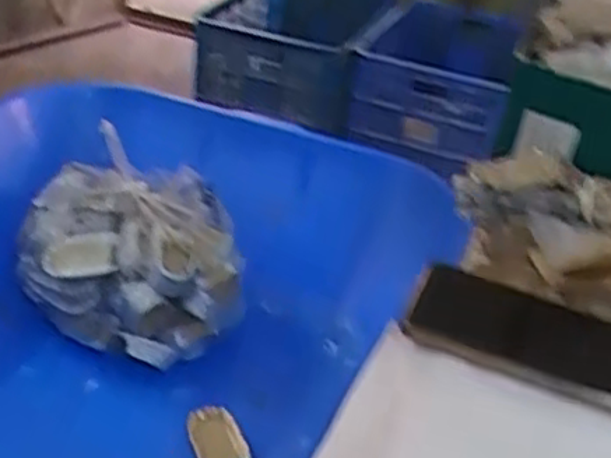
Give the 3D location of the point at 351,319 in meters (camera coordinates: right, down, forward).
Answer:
(0.047, 0.092, 0.848)

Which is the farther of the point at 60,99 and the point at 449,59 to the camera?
the point at 449,59

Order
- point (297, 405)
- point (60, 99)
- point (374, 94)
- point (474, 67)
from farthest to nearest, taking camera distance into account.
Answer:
point (374, 94)
point (474, 67)
point (60, 99)
point (297, 405)

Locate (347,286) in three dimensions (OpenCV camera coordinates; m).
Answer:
(0.043, 0.060, 0.859)

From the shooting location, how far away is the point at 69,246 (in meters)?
0.725

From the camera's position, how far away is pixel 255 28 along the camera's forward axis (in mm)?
2093

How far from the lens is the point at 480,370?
0.449m

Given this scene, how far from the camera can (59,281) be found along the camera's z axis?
738 mm

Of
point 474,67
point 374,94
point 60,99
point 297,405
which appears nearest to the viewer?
point 297,405

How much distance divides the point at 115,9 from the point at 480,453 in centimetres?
245.0

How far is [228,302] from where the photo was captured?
0.762m

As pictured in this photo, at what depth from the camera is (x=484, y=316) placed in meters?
0.536

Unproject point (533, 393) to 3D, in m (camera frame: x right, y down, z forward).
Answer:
(0.121, 0.087, 0.441)

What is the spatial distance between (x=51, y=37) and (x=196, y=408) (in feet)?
6.950

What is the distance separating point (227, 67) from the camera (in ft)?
6.930

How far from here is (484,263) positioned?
1.774 feet

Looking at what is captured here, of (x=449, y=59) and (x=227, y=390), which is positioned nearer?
(x=227, y=390)

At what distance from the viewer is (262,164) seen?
0.911 meters

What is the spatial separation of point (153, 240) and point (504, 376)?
1.277 feet

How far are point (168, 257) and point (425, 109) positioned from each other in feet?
4.364

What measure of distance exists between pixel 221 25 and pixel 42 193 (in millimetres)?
1377

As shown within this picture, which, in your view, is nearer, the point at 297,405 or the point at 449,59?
the point at 297,405

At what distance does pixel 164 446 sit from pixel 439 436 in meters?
0.350
